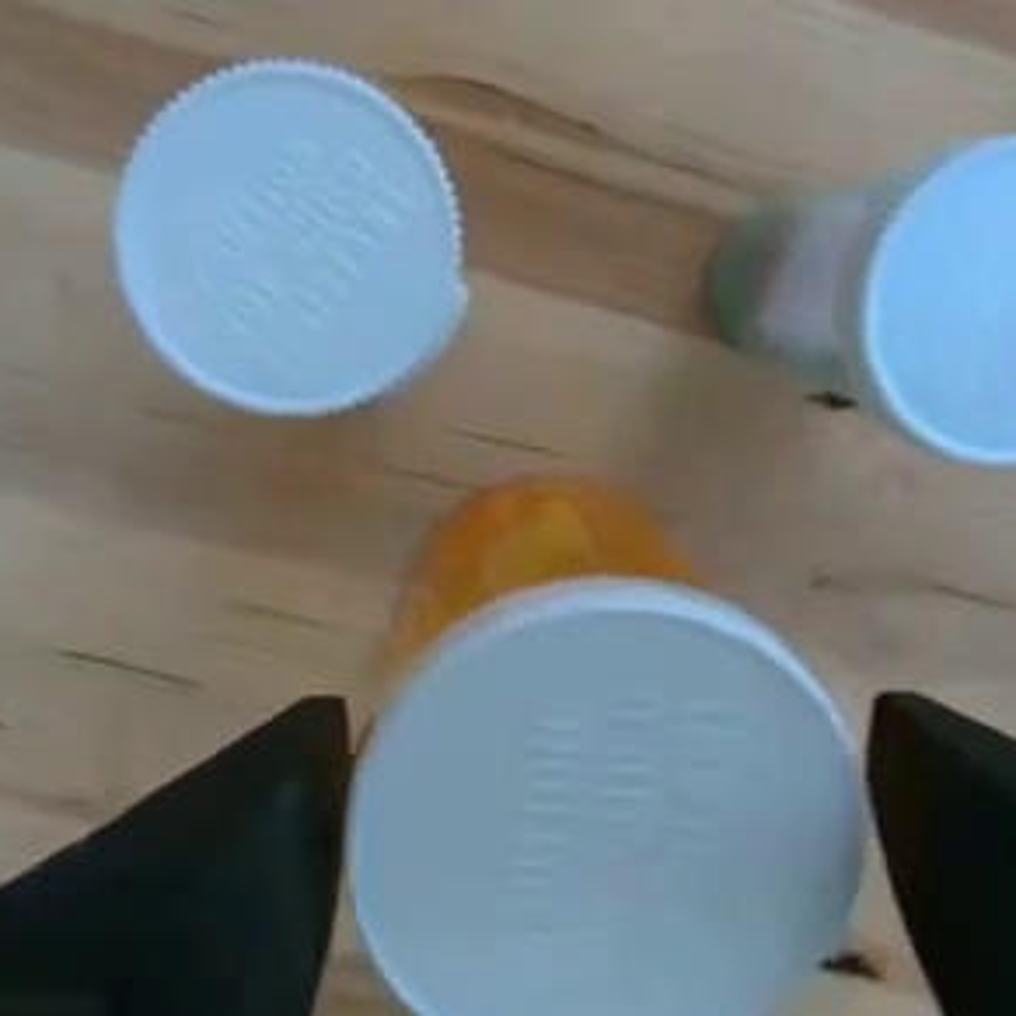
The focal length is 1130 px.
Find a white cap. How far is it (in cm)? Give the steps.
Pixel: (291, 232)
Endpoints: (291, 64), (291, 413)
Apparent span = 413 - 64 = 349 px
Actual span ~ 2.5 cm
Distance from the camera = focal length * actual span / apparent span = 1130 * 2.5 / 349 = 8.1 cm
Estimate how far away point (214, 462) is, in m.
0.150
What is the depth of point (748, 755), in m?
0.091
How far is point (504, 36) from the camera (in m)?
0.139
